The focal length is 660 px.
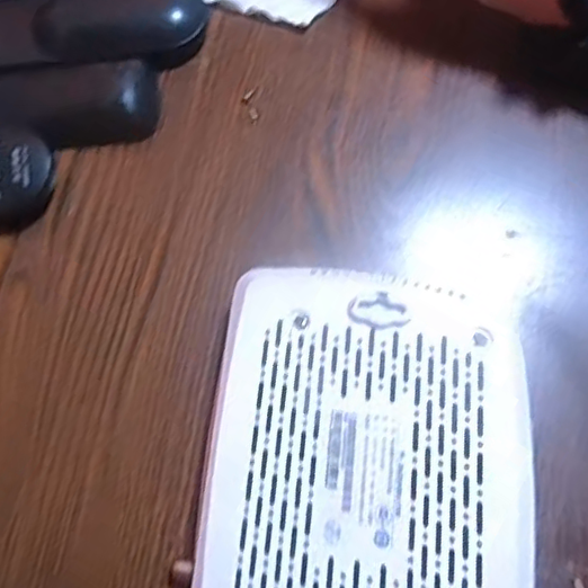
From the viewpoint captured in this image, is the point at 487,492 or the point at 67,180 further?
the point at 67,180

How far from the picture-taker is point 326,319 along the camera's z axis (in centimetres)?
29.3

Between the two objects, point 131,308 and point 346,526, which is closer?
point 346,526

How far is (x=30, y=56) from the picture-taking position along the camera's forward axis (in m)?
0.340

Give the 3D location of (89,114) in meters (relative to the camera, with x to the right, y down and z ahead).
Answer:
(-0.108, -0.095, 0.335)

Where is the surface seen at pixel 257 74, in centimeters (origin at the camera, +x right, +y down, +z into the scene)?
(-2.1, -12.3, 36.0)

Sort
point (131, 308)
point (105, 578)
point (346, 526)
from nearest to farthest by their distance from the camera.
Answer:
1. point (346, 526)
2. point (105, 578)
3. point (131, 308)

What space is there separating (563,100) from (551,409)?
0.163 meters

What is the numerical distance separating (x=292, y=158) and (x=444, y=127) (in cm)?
8.3

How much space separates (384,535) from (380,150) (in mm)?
188

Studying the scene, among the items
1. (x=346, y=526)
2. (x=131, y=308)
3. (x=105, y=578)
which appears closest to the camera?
(x=346, y=526)

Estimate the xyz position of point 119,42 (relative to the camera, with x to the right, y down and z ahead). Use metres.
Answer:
(-0.096, -0.139, 0.348)

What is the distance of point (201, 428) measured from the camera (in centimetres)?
31.6

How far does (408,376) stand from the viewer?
11.20 inches

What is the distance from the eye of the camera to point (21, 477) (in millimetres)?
307

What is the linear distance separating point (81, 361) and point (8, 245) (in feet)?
0.241

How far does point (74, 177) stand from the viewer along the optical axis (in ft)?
1.134

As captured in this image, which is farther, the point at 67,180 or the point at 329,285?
the point at 67,180

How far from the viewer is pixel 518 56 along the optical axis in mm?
361

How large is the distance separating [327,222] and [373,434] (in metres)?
0.112

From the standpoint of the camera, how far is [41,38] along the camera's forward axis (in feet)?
1.128

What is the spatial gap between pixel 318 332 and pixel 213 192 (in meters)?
0.103

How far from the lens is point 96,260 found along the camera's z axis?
13.25 inches
